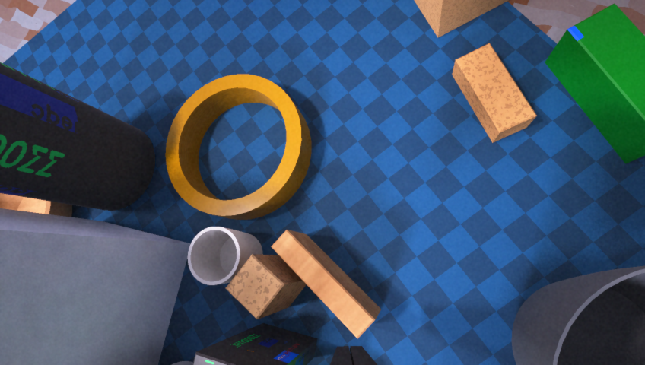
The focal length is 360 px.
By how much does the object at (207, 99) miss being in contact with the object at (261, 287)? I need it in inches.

Approximately 1 inch.

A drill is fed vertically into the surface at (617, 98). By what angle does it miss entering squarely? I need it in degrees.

Approximately 90 deg.

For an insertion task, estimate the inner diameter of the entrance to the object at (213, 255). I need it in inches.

Approximately 1 inch.

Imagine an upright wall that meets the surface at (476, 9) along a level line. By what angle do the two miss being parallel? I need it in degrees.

Approximately 0 deg.

